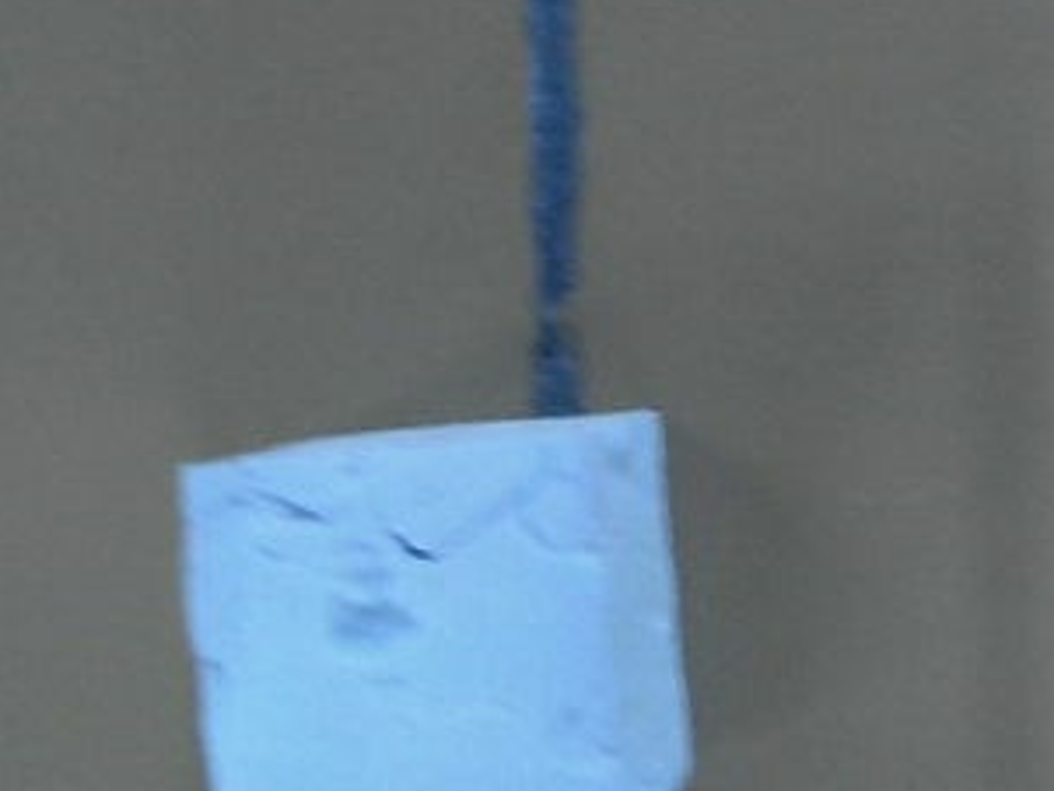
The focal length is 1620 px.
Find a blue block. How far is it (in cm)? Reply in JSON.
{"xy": [439, 635], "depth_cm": 22.3}
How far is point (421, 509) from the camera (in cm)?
22.4
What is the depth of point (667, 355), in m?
0.282
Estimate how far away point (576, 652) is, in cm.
22.0
